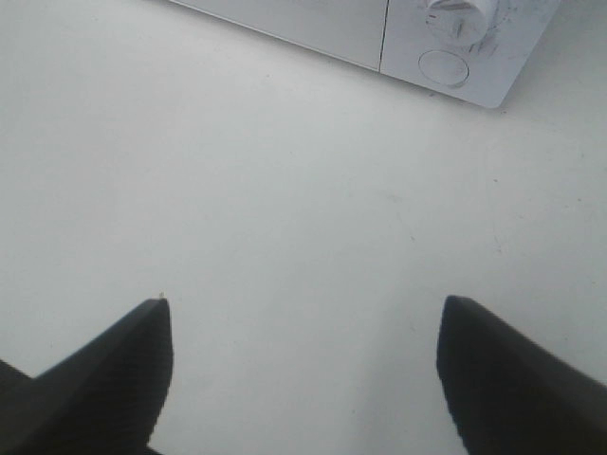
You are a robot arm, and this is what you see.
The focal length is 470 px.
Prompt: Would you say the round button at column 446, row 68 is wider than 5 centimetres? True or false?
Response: false

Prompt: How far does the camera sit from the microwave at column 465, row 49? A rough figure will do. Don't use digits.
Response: thirty-one centimetres

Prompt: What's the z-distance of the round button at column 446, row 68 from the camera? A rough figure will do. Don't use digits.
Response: thirty-four centimetres

